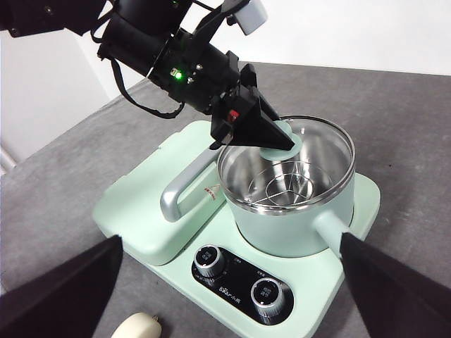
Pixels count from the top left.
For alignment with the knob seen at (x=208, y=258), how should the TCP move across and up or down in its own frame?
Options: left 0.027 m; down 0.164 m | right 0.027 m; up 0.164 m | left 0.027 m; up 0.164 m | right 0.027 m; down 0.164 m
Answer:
left 0.027 m; down 0.164 m
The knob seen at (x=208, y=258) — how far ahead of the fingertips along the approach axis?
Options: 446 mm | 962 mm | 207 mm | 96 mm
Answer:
207 mm
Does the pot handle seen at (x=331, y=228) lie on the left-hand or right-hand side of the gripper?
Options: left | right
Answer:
right
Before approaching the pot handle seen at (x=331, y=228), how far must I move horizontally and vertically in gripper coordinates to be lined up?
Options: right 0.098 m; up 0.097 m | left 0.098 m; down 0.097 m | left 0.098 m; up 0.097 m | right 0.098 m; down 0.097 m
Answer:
right 0.098 m; down 0.097 m
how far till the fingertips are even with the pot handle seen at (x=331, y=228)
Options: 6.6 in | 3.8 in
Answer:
6.6 in
